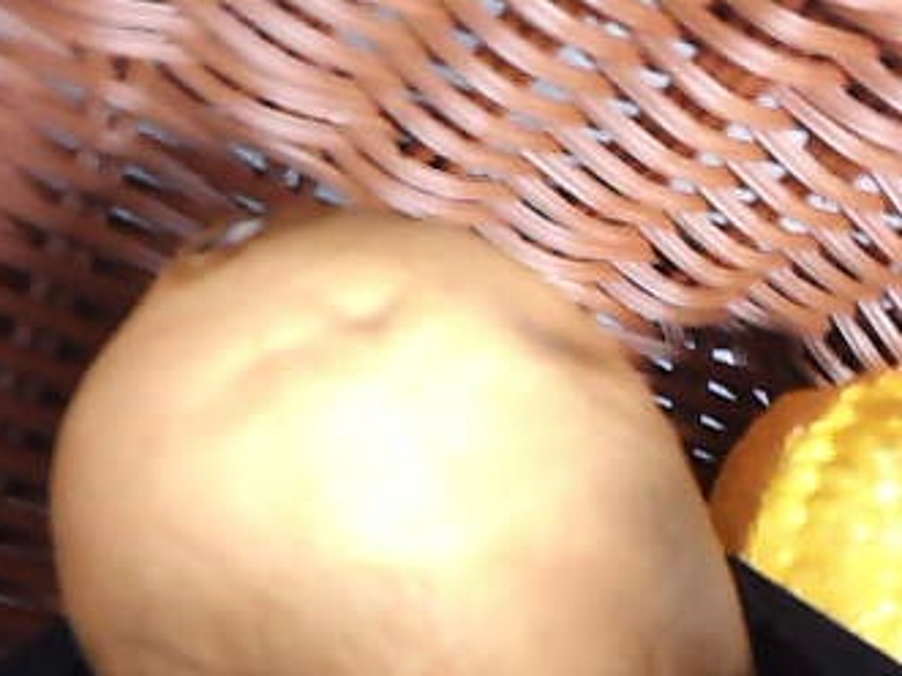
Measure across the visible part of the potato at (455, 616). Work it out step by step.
Actual size ~ 5.4 cm
Endpoints: (88, 658), (732, 585)
Size in pixels = sqrt((732 - 88)**2 + (658 - 585)**2) = 648 px
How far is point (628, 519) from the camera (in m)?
0.097
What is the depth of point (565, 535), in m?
0.094
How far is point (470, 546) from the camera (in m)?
0.090
